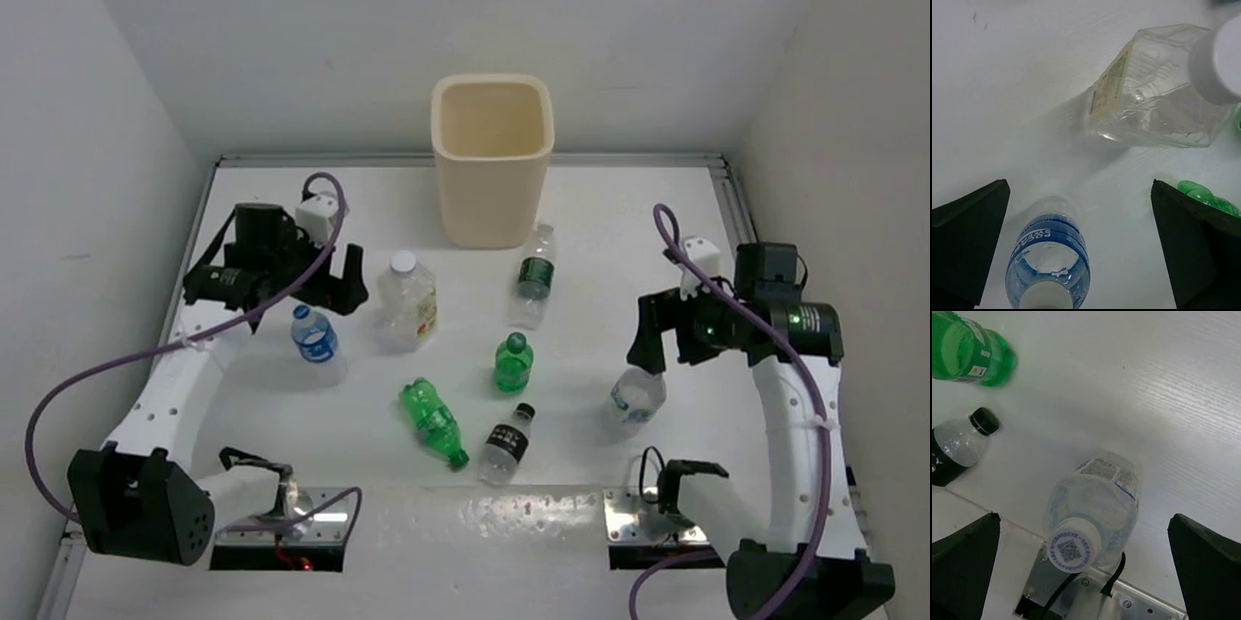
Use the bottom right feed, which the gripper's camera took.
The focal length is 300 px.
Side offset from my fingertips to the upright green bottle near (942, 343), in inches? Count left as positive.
+4.5

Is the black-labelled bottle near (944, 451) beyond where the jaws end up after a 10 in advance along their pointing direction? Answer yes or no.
no

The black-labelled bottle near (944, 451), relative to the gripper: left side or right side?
left

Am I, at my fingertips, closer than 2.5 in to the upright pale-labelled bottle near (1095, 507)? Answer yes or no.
yes

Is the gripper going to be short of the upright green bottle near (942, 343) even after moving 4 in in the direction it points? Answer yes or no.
yes

